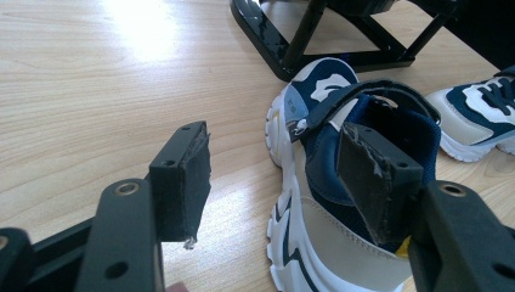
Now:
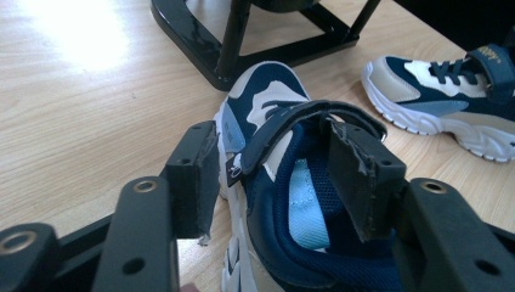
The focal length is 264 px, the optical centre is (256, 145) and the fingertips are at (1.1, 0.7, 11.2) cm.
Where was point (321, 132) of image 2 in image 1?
[380, 107]
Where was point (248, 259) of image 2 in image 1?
[300, 205]
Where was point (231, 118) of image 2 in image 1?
[295, 95]
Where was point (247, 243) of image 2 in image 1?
[300, 191]
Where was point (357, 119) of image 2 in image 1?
[415, 102]
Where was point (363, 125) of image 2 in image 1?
[419, 109]
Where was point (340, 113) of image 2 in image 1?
[400, 94]
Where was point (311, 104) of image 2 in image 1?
[376, 80]
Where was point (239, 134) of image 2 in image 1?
[303, 106]
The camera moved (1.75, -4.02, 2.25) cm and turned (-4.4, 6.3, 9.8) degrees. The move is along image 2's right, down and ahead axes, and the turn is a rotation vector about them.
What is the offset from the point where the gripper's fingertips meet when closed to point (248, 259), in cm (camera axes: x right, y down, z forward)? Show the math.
Match in image 1: (300, 205)
Lens distortion: small
With the camera's turn undone = (300, 205) rotated by (4.4, -6.3, -9.8) degrees = (278, 178)
Disparity in y = 178 − 259 = -81 px
Pixels from centre = 178 − 145 = 33 px
Depth = (focal length × move down − pixels from centre × move ahead) ÷ disparity = (264 × (-4.02) − 33 × 2.25) ÷ (-81) = (-1061.28 − 74.25) ÷ (-81) = -1135.53 ÷ (-81) = 14.0 cm
Right of the camera = (x − centre x) × depth ÷ focal length = (248 − 256) × 14.0 ÷ 264 = -0.4 cm
Down from the camera = (y − centre y) × depth ÷ focal length = (259 − 145) × 14.0 ÷ 264 = 6.0 cm
From the fingertips = (right, down, depth) − fingertips = (-0.4, 6.0, 14.0) − (1.1, 0.7, 11.2) = (-1.5, 5.3, 2.8) cm
Between the fingers? no
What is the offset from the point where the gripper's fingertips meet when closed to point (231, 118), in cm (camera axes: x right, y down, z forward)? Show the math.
Match in image 1: (295, 95)
Lens distortion: small
With the camera's turn undone = (295, 95) rotated by (4.4, -6.3, -9.8) degrees = (255, 71)
Disparity in y = 71 − 118 = -47 px
Pixels from centre = 71 − 145 = -74 px
Depth = (focal length × move down − pixels from centre × move ahead) ÷ disparity = (264 × (-4.02) − (-74) × 2.25) ÷ (-47) = (-1061.28 − (-166.5)) ÷ (-47) = -894.78 ÷ (-47) = 19.0 cm
Right of the camera = (x − centre x) × depth ÷ focal length = (231 − 256) × 19.0 ÷ 264 = -1.8 cm
Down from the camera = (y − centre y) × depth ÷ focal length = (118 − 145) × 19.0 ÷ 264 = -1.9 cm
From the fingertips = (right, down, depth) − fingertips = (-1.8, -1.9, 19.0) − (1.1, 0.7, 11.2) = (-2.9, -2.6, 7.8) cm
Between the fingers? no
